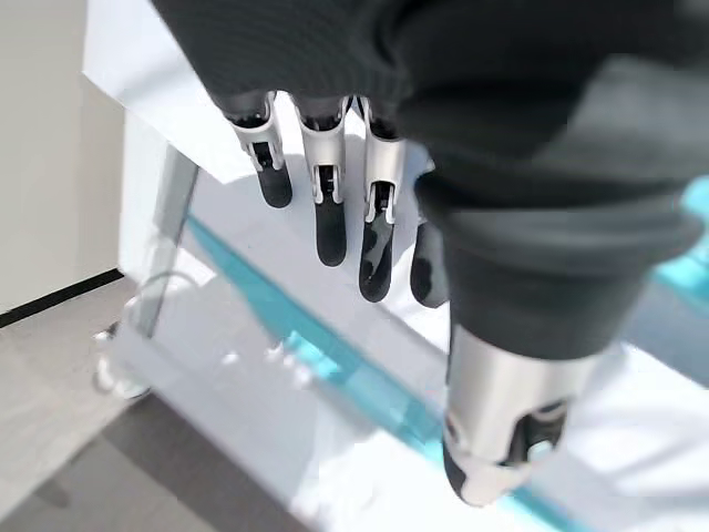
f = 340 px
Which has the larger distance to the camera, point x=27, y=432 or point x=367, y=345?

point x=27, y=432

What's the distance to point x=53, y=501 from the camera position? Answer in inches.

17.3

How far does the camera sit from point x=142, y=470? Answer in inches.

20.2

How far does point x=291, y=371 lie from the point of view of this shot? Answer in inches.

12.3

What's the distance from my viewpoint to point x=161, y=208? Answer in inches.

12.3

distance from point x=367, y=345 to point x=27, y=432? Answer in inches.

20.9

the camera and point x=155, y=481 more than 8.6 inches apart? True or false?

true

